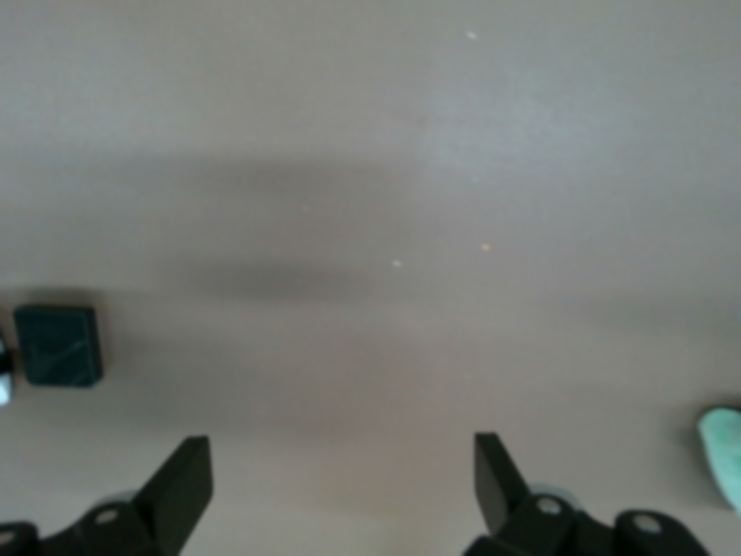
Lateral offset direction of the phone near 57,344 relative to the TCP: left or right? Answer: left
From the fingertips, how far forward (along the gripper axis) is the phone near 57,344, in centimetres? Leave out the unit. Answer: 27.5
